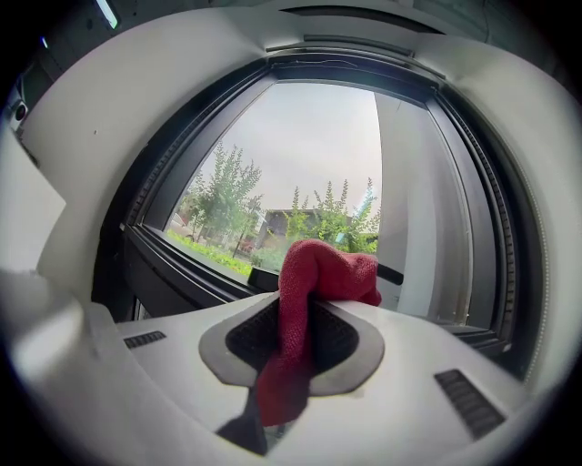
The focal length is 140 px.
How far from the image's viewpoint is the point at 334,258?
3.83 inches

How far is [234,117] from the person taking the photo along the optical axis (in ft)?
1.095

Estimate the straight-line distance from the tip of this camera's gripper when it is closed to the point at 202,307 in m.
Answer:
0.086

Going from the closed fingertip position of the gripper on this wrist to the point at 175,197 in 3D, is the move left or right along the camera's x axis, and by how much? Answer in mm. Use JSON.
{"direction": "left", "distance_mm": 265}

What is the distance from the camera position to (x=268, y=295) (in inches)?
3.75

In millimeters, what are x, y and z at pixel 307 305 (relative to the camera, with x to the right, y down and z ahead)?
(10, 54, 89)

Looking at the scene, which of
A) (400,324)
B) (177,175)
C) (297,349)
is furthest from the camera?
(177,175)

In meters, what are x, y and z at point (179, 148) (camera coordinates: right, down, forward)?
(-0.249, -0.176, 0.223)

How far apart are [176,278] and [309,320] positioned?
0.145m

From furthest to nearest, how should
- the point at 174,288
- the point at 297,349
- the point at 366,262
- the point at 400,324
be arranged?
the point at 174,288
the point at 366,262
the point at 297,349
the point at 400,324

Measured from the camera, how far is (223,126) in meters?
0.313

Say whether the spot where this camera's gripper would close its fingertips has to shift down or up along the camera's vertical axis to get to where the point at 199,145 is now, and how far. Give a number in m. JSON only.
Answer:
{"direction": "up", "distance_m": 0.261}

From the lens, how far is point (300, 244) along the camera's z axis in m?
0.103

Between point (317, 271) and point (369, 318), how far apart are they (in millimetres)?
46

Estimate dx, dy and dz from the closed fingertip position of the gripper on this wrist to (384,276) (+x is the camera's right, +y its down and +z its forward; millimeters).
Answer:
(107, -1, 25)

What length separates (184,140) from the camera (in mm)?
225

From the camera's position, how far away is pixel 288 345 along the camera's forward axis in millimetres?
77

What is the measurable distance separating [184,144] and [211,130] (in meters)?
0.092

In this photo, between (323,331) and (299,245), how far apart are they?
62mm

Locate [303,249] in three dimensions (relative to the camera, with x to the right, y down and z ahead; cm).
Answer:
(0.7, 1.5, 10.0)

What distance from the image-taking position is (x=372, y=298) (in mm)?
95

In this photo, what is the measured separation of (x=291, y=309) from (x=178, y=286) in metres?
0.128

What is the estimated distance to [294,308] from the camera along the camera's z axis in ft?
0.279

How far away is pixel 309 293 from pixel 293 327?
26 mm

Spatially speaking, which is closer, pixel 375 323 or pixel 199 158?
pixel 375 323

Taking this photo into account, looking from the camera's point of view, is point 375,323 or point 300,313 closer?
point 375,323

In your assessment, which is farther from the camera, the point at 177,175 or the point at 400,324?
the point at 177,175
